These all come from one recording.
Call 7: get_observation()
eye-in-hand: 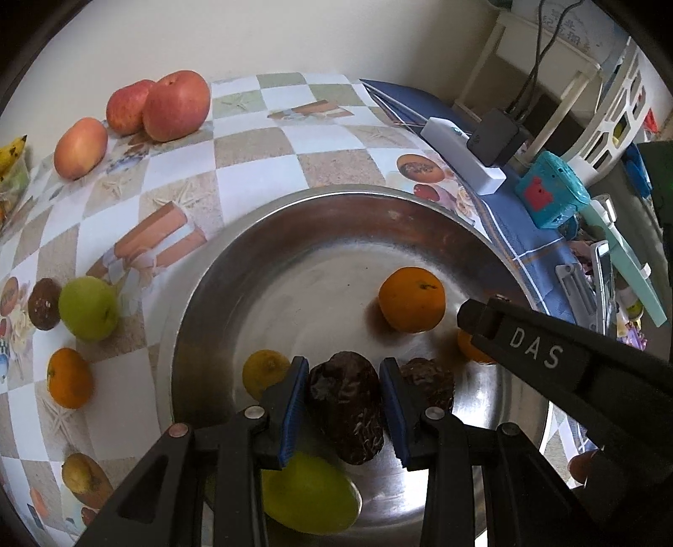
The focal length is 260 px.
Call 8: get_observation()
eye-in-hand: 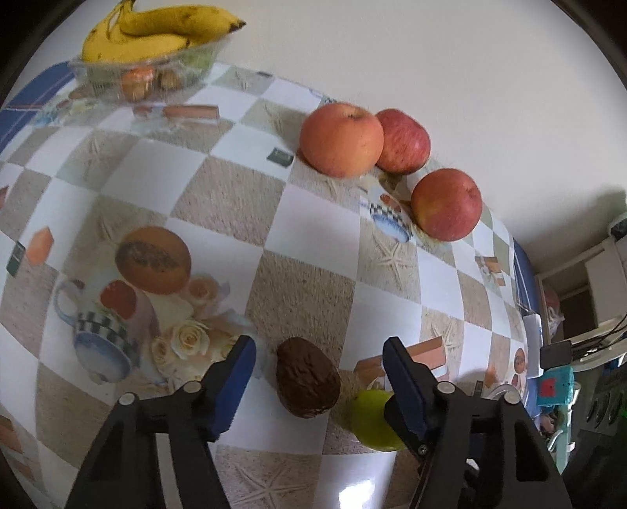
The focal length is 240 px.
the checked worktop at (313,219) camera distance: 6.9 in.
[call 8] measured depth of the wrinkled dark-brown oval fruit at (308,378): 4.5 in.
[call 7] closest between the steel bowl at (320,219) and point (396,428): Point (396,428).
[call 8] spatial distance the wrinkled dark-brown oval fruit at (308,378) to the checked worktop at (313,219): 4.4 in.
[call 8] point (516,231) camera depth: 15.6 in.
